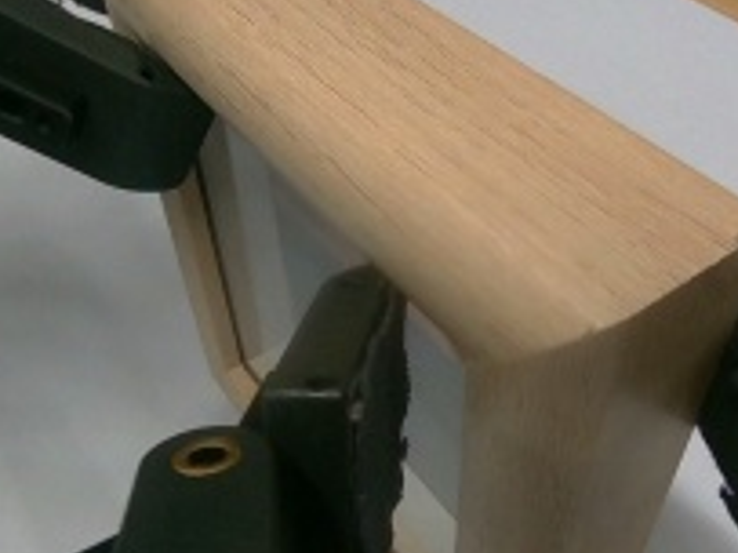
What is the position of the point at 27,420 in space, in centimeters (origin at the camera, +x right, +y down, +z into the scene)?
(-9.2, 3.9, 22.9)

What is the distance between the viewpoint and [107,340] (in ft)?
0.815

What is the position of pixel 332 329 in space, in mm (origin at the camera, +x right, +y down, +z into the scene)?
(-3, 5, 76)

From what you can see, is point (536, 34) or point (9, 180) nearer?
point (9, 180)

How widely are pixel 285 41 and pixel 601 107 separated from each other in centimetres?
25.8

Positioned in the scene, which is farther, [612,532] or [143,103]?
[143,103]

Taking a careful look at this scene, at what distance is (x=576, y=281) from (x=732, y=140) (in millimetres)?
281

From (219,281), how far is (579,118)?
11.3 cm

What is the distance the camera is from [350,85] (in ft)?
0.303

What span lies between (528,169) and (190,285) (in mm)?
124

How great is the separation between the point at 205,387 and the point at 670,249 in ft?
0.595

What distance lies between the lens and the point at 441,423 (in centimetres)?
10.1

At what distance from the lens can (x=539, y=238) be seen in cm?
7.2

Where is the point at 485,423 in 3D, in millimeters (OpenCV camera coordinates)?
(12, 15, 79)

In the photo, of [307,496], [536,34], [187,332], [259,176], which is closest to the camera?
[307,496]

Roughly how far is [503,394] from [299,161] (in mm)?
35

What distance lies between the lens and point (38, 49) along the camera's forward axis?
0.419 ft

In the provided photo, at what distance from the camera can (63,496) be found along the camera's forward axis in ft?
0.692

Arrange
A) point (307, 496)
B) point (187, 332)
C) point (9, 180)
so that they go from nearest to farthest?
point (307, 496)
point (187, 332)
point (9, 180)

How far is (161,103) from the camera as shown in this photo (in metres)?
0.130

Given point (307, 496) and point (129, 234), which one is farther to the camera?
point (129, 234)

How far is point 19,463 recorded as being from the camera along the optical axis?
0.718 ft

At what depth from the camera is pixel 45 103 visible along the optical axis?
0.129m
